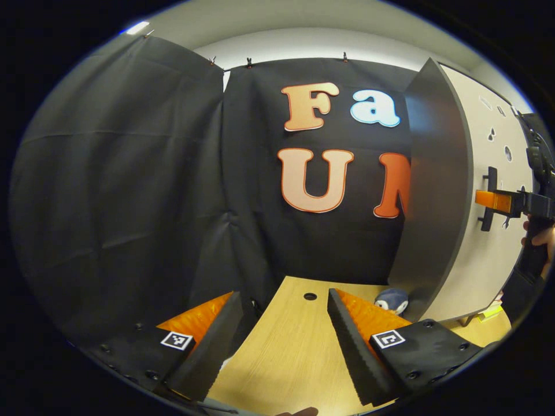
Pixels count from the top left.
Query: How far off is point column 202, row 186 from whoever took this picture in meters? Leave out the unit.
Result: 0.775
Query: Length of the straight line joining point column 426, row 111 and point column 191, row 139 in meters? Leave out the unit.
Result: 0.869
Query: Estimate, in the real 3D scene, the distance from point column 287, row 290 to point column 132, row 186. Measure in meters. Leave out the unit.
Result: 0.781
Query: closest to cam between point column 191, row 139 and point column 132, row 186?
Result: point column 132, row 186
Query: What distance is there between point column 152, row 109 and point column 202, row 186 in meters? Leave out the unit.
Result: 0.445
